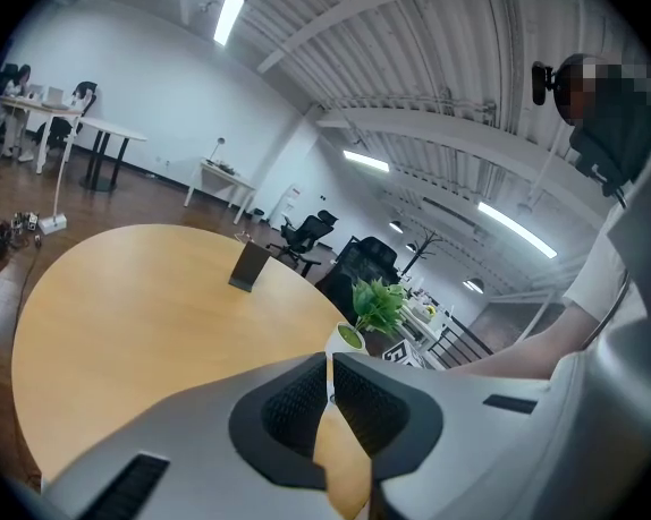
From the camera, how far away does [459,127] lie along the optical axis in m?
1.383

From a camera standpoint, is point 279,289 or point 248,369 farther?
point 279,289

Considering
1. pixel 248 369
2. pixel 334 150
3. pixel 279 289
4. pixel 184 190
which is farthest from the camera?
pixel 334 150

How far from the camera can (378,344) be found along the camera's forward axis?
2362 mm

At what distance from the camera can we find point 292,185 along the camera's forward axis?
401.5cm

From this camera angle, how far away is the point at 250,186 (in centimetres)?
269.9

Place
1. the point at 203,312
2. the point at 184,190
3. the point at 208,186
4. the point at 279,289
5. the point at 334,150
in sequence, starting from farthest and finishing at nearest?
the point at 334,150, the point at 208,186, the point at 184,190, the point at 279,289, the point at 203,312

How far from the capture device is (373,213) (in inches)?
205.34

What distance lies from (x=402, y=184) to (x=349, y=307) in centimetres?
384.2

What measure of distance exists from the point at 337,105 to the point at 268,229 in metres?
3.004

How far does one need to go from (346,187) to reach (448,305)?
4.730 m

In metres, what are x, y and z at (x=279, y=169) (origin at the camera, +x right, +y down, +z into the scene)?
(-1.032, -2.040, 3.528)

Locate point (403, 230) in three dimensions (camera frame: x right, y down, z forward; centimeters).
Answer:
(230.0, -88.6, 476.8)

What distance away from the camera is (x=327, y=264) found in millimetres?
4183

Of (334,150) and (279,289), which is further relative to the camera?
(334,150)

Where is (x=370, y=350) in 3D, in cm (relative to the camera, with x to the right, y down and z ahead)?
(60.5, 123.4, 210.7)

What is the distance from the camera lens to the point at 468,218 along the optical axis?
2860mm

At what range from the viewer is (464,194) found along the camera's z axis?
2745mm

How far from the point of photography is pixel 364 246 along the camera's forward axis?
4.705 ft

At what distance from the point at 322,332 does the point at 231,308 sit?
12.98 inches

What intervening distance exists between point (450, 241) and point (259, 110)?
18.732ft

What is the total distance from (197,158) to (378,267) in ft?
12.291
